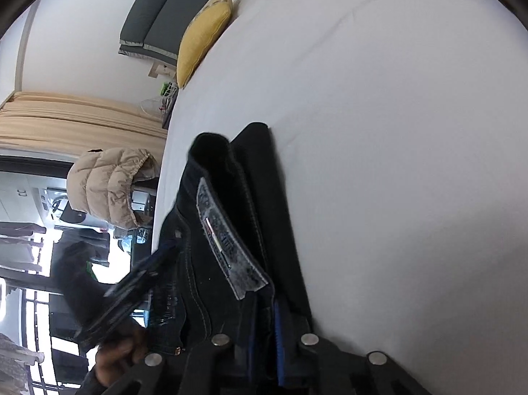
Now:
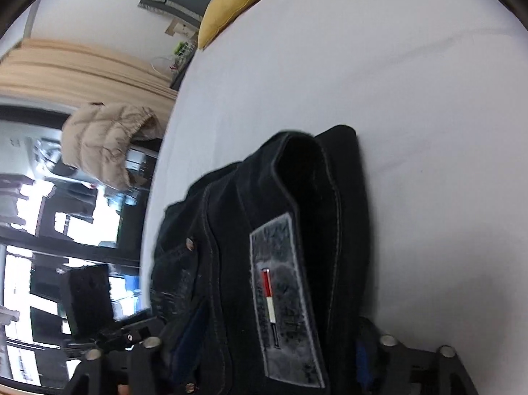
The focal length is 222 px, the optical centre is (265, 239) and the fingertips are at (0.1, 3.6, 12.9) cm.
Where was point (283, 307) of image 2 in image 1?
[220, 236]
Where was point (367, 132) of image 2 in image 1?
[278, 122]
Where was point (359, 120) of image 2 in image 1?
[274, 114]
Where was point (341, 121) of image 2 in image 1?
[257, 119]
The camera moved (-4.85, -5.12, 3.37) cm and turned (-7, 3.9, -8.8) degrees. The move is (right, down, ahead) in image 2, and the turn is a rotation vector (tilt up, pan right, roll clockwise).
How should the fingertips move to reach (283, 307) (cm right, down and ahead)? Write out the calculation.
In image 1: (220, 236)
Lens distortion: small
Corrected for the turn = (220, 236) rotated by (7, -3.9, 8.8) degrees = (207, 200)
Shift in y = 200 - 307 = -107 px
Pixels from centre = 200 - 239 = -39 px
Depth = (focal length · move down - pixels from centre · move ahead) / shift = (222 · (-5.12) - (-39) · 3.37) / (-107) = (-1136.64 - (-131.43)) / (-107) = -1005.21 / (-107) = 9.4 cm
Right of the camera = (x - centre x) · depth / focal length = (283 - 265) · 9.4 / 222 = 0.8 cm
Down from the camera = (y - centre y) · depth / focal length = (307 - 239) · 9.4 / 222 = 2.9 cm
From the fingertips = (right, down, depth) - fingertips = (0.8, 2.9, 9.4) - (0.1, 3.6, 12.9) = (0.7, -0.7, -3.5) cm
Between the fingers? maybe
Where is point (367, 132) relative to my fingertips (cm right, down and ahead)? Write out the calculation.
In image 1: (278, 122)
Lens distortion: too large to triangulate
Depth by eye ≈ 12.7 cm
Right of the camera ≈ 6.9 cm
Down from the camera ≈ -7.3 cm
From the fingertips = (right, down, depth) - fingertips = (6.9, -7.3, 12.7) - (0.1, 3.6, 12.9) = (6.8, -10.9, -0.2) cm
Between the fingers? no
